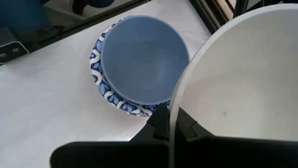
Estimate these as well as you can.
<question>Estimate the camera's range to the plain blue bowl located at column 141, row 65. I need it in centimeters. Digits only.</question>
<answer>30.3</answer>
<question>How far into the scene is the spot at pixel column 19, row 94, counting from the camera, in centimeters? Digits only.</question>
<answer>25.4</answer>
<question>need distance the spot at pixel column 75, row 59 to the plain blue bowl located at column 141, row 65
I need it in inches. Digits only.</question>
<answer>5.1</answer>
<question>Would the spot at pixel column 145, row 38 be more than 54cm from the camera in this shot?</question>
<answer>no</answer>
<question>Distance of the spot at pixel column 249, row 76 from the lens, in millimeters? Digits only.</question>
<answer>131</answer>
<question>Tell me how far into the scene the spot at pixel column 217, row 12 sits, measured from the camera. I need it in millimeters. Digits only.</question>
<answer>430</answer>
